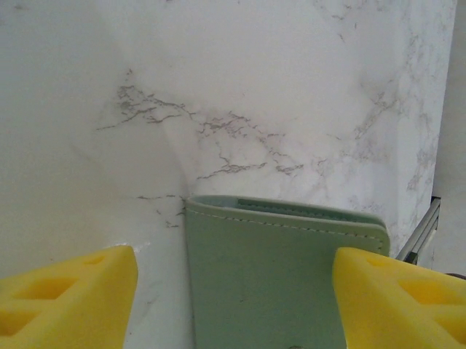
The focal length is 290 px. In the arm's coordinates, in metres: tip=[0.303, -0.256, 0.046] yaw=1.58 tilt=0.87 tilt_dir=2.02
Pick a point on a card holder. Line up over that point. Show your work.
Card holder: pixel (280, 269)
Going straight down, the gripper lands at: (173, 232)
Error right in the picture ≈ 0.017 m
Error up in the picture ≈ -0.006 m
Picture right, in the arm's axes = (cos(yaw), sin(yaw)) = (cos(1.58), sin(1.58)) = (-0.009, 1.000)
Picture up, in the arm's axes = (-sin(yaw), cos(yaw)) = (-1.000, -0.009)
Move = error right · picture right + error up · picture up = 0.017 · (-0.009, 1.000) + (-0.006) · (-1.000, -0.009) = (0.006, 0.017) m
New position = tip + move = (0.303, -0.256) + (0.006, 0.017) = (0.309, -0.239) m
Length of the move = √(0.006² + 0.017²) = 0.018 m
Lined up before moving (within 0.02 m)? 0.018 < 0.02, so yes
